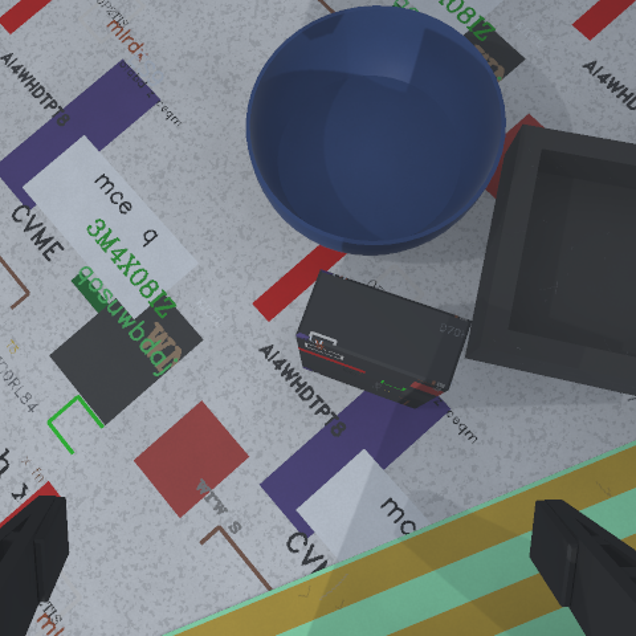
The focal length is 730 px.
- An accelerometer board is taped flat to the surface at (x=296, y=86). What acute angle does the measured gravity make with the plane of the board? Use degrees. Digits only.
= 24
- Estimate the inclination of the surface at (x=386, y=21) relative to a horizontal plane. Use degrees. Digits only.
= 87
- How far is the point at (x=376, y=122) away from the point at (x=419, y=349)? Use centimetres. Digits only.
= 11
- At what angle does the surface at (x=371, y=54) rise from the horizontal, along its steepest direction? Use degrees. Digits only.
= 67
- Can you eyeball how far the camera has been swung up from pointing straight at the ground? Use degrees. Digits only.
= 11
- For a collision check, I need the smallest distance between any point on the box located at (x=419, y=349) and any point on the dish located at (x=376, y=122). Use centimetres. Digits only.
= 2
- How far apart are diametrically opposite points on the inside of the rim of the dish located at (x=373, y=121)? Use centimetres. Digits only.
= 8
